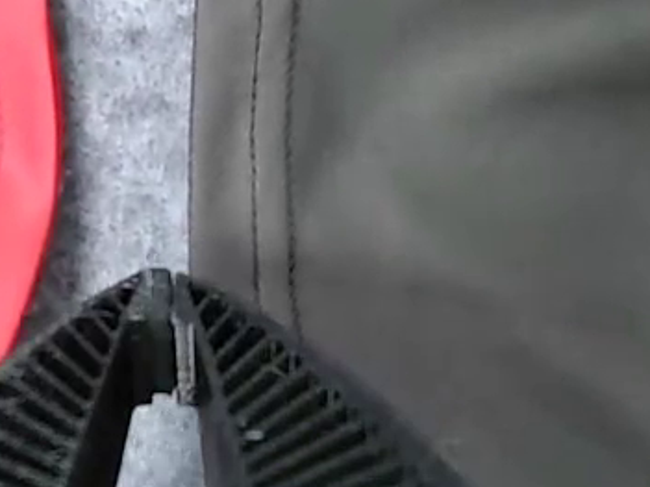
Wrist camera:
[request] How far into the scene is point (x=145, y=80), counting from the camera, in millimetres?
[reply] 158 mm.
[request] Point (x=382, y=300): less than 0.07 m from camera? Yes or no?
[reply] No.
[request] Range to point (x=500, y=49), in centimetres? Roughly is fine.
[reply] 17 cm.
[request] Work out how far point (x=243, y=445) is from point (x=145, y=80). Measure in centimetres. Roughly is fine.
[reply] 9 cm.
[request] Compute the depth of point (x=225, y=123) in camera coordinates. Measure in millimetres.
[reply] 158 mm.
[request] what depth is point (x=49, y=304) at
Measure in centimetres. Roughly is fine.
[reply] 15 cm.
